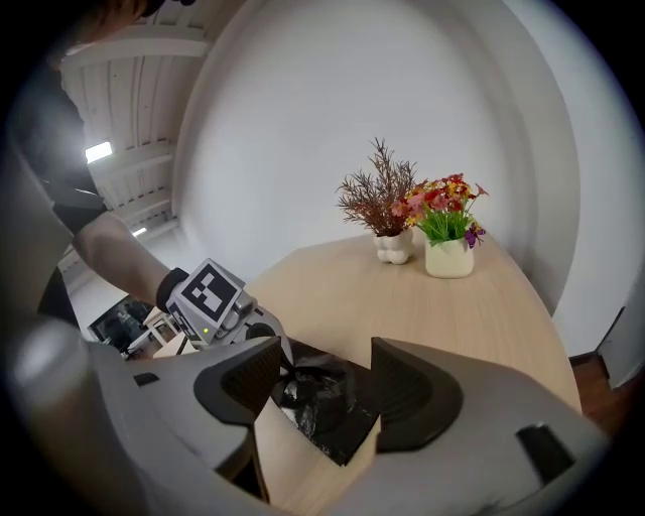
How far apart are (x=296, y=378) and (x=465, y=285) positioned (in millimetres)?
331

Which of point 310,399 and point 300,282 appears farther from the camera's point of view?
point 300,282

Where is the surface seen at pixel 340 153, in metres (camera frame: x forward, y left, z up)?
(0.688, -0.082, 0.540)

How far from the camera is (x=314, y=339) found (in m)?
0.265

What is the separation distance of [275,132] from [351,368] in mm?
1176

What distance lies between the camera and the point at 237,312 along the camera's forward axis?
179 mm

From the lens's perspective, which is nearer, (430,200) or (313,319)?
(430,200)

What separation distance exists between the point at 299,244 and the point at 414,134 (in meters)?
0.960

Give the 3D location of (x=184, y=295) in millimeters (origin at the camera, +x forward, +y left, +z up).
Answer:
(123, 145, -39)

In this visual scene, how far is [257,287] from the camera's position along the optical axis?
0.675m

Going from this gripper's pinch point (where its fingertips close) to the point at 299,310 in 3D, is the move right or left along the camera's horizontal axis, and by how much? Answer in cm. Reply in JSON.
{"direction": "left", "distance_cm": 5.6}

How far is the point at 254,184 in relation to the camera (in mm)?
1075

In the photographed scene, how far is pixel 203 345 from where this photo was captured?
130 millimetres

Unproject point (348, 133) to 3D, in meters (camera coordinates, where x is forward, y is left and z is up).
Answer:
(0.617, -0.117, 0.615)

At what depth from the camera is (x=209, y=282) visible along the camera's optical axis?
0.501 feet

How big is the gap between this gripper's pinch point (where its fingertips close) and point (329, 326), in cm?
19.7

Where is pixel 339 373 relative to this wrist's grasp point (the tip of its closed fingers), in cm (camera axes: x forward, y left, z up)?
(6.8, -2.7, -10.1)

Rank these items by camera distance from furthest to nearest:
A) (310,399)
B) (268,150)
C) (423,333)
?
(268,150), (423,333), (310,399)

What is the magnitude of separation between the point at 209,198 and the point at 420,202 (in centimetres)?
216.9

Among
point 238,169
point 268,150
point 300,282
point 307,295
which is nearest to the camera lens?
point 307,295

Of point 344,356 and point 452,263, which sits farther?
point 452,263

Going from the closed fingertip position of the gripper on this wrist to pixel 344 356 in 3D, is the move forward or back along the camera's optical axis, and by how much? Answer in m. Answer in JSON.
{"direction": "forward", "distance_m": 0.102}

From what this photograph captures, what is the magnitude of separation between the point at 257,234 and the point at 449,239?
1.418m

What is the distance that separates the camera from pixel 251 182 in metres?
1.084

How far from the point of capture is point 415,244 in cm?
46.3

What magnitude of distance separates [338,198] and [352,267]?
0.486m

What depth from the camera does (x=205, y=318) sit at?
13.1 cm
